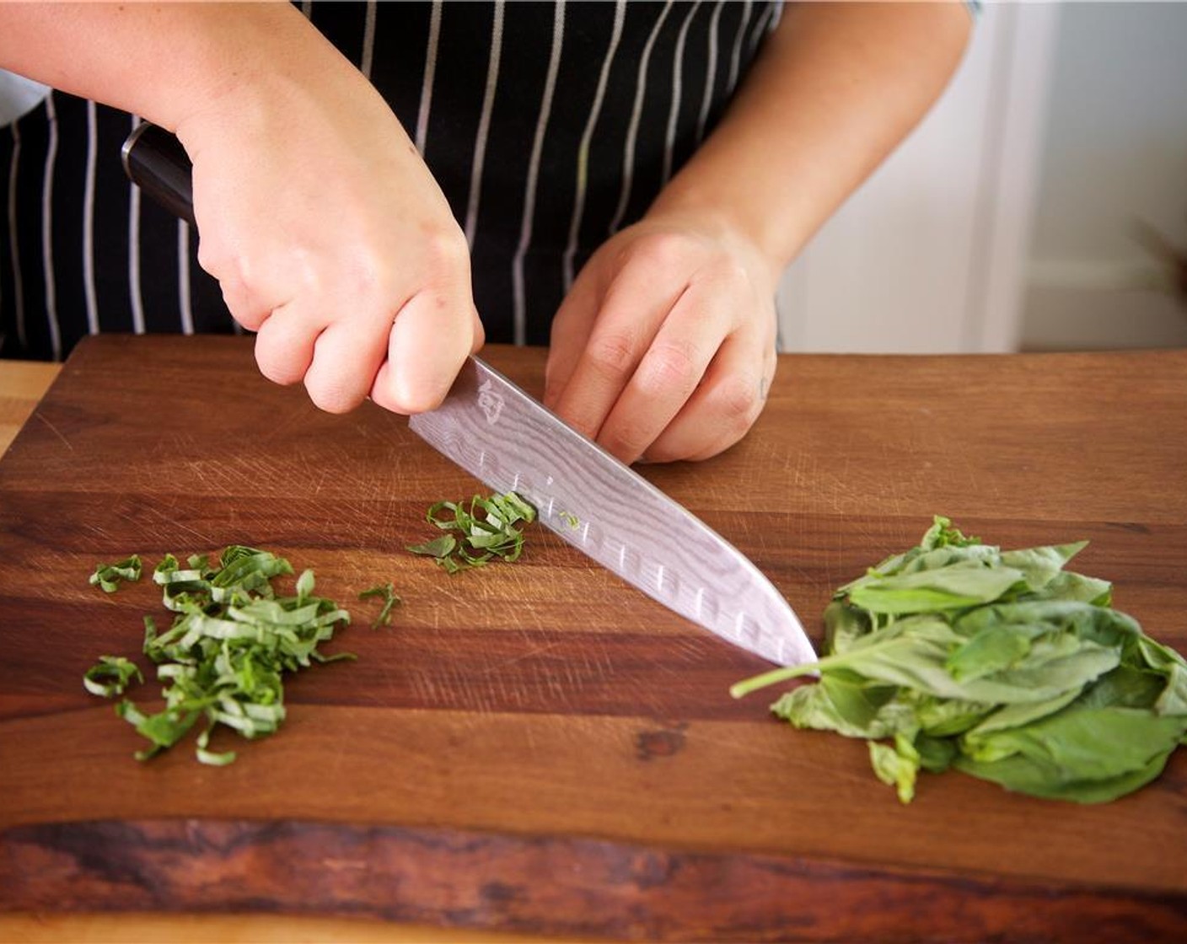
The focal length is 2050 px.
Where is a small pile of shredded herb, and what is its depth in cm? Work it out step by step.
Location: (221, 647)
Edge pixels: (124, 719), (311, 581)
Size in pixels = sqrt((311 - 124)**2 + (719 - 581)**2) = 232 px
True size ~ 7.6 cm
Distance = focal length * true size / size in pixels = 2050 * 7.6 / 232 = 67.2 cm
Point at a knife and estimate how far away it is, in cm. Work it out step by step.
Location: (564, 474)
Edge pixels: (127, 146), (811, 659)
Size in pixels = sqrt((811 - 127)**2 + (659 - 146)**2) = 855 px
True size ~ 30.2 cm
Distance = focal length * true size / size in pixels = 2050 * 30.2 / 855 = 72.4 cm
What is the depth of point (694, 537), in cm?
69.6
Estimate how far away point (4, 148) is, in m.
0.885
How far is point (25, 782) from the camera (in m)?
0.631
